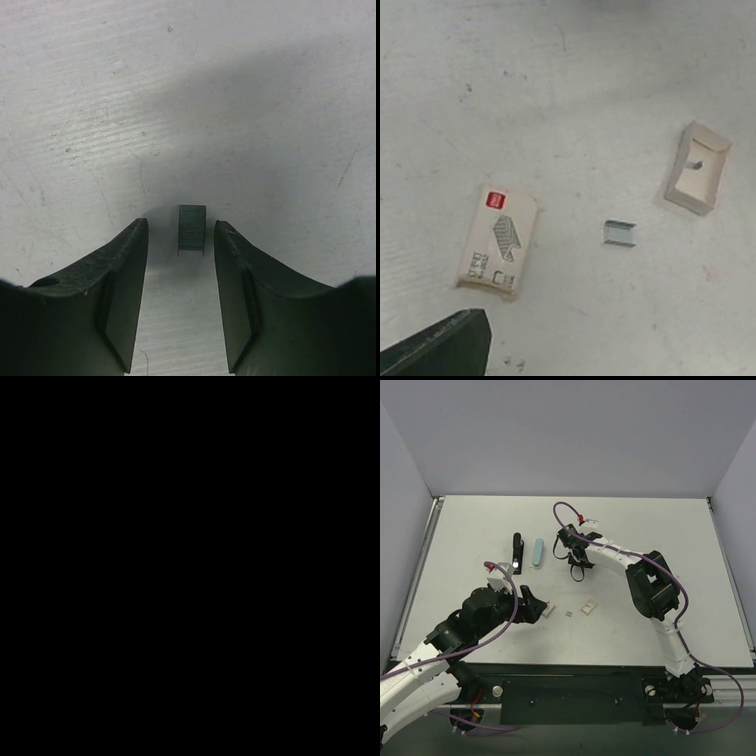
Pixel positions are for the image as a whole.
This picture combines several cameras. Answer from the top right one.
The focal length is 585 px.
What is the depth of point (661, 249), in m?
0.357
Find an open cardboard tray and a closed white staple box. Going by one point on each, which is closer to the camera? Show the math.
Open cardboard tray: pixel (697, 171), depth ≈ 37.8 cm
Closed white staple box: pixel (499, 240), depth ≈ 29.3 cm
Compare the depths: 29.3 < 37.8
Closer: closed white staple box
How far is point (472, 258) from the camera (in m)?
0.286
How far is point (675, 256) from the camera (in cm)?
36.0
